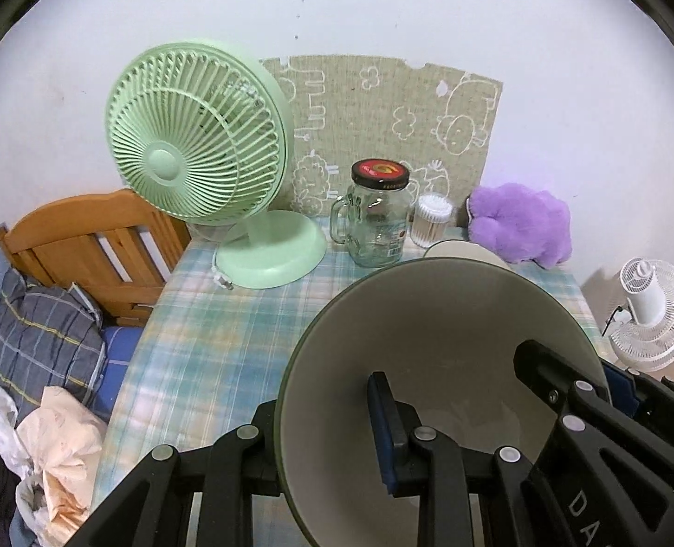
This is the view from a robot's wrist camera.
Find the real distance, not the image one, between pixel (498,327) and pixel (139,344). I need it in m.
about 0.398 m
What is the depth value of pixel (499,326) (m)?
about 0.112 m
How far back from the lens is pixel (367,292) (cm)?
about 10.3 cm
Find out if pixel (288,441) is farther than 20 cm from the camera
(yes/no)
no
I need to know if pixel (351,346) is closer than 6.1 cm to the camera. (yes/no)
no
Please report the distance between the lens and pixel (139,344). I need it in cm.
about 30.9 cm
